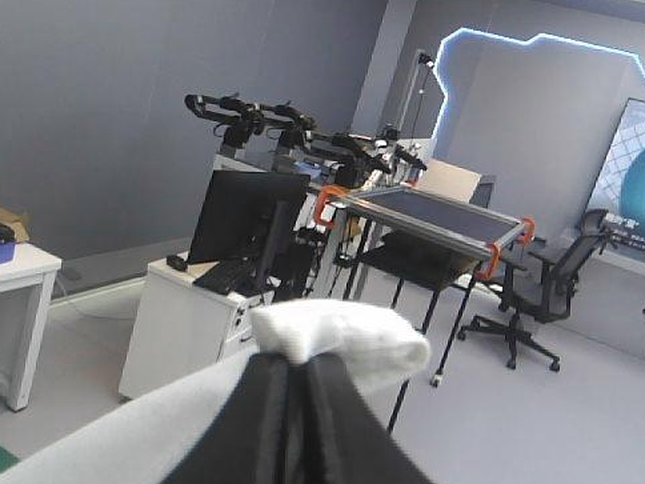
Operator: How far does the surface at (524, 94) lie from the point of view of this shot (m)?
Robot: ~4.01 meters
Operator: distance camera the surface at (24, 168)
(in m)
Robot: ~2.22 meters
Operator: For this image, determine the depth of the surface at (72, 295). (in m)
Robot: ~2.70 meters
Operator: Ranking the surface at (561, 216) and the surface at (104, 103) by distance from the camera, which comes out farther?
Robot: The surface at (561, 216)
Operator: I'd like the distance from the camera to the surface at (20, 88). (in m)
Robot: ~2.08 meters
